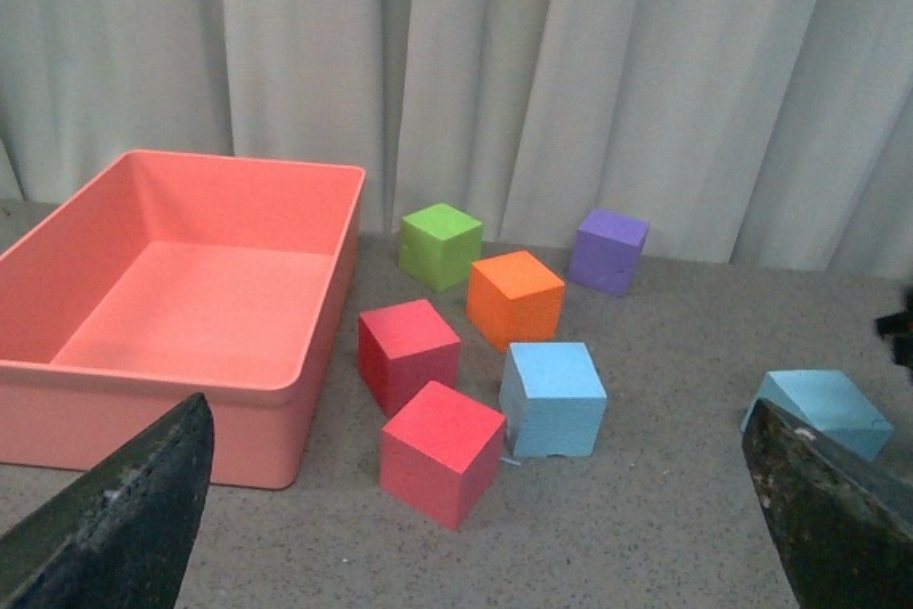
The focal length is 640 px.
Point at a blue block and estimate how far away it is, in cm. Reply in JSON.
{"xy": [552, 389], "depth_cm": 43.6}
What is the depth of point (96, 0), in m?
0.642
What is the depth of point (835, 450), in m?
0.085
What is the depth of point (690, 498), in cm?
43.9
